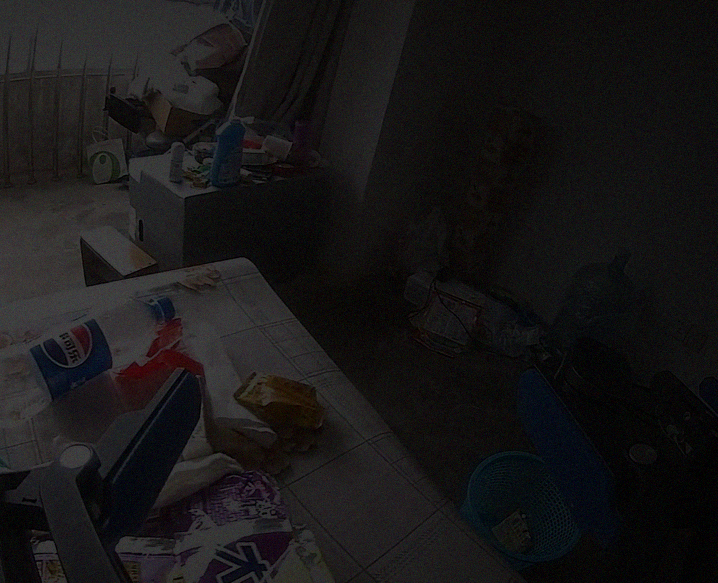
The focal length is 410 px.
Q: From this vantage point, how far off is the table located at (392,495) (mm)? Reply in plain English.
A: The depth is 337 mm.
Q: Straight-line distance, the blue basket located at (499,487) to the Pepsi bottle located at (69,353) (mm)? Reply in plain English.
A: Roughly 802 mm.
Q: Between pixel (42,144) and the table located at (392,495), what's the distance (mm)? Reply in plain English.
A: Close to 2325 mm.
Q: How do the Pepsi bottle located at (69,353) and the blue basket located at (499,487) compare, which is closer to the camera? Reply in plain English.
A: Pretty sure it's the Pepsi bottle.
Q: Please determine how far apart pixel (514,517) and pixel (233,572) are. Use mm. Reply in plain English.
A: Just about 767 mm.
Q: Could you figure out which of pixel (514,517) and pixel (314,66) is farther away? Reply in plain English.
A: I think pixel (314,66).
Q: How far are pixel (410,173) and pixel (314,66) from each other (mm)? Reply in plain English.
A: 546 mm or so.
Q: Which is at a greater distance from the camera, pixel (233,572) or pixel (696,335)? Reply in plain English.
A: Pixel (696,335) is further away.
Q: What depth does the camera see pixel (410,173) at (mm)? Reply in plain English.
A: Depth: 1497 mm.
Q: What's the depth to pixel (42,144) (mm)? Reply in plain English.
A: 1594 mm, roughly.
